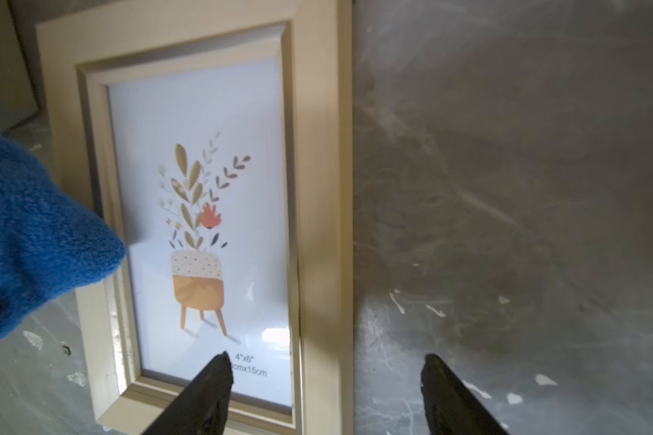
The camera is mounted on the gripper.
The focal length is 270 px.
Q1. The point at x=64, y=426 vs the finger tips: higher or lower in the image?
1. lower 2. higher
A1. 1.

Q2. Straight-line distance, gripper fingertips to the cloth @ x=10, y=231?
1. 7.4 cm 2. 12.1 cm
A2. 2.

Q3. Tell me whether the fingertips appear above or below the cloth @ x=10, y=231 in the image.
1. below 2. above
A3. 1.

